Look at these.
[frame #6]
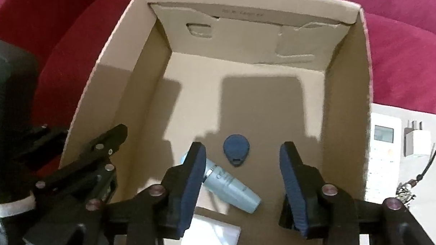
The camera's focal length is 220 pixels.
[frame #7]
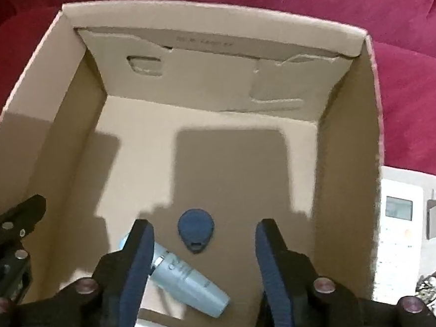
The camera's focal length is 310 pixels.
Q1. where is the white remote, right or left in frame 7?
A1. right

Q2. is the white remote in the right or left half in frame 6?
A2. right

